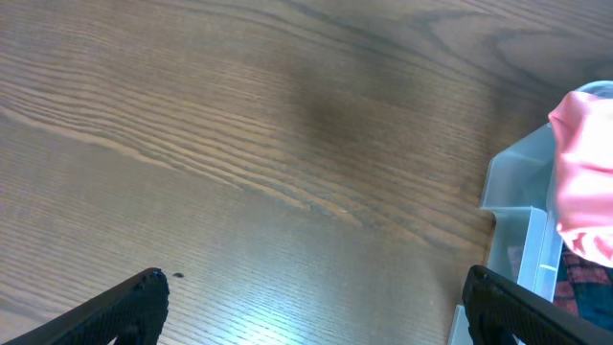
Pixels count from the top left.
**Question:** Give the along-axis distance from the fingertip plane to the dark garment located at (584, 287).
**Answer:** 11.2 cm.

**Question:** To aim at the dark garment, where should the TCP go, across and up or down?
**Answer:** 22.3 cm right, 11.9 cm down.

